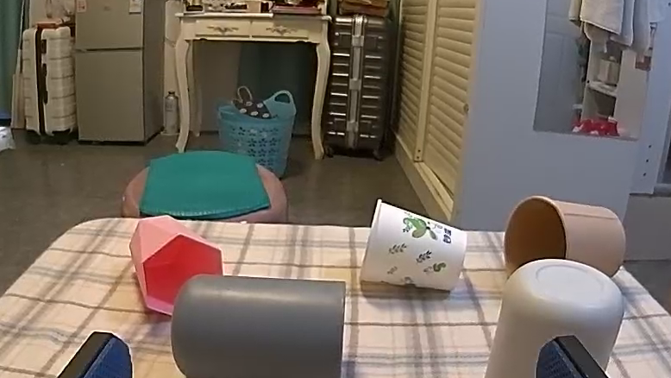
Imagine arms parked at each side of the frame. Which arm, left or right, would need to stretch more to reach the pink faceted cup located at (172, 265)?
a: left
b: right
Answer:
b
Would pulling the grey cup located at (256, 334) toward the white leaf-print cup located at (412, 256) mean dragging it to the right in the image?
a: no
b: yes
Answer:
b
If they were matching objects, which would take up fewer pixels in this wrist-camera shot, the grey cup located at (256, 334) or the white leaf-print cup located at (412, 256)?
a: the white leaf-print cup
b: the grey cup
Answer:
a
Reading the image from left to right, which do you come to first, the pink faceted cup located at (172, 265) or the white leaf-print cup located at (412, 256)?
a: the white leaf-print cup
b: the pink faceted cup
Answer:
b
